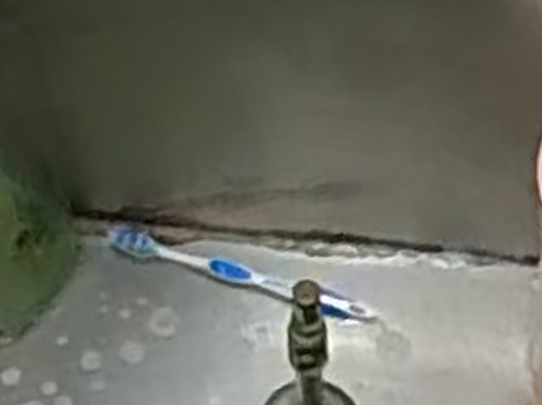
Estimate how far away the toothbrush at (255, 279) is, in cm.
78.8
